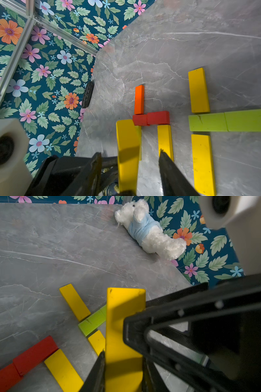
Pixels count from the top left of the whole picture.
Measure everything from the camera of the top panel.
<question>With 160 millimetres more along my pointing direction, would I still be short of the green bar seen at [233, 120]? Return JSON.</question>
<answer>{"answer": false}</answer>
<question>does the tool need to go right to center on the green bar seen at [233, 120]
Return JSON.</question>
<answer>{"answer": true}</answer>
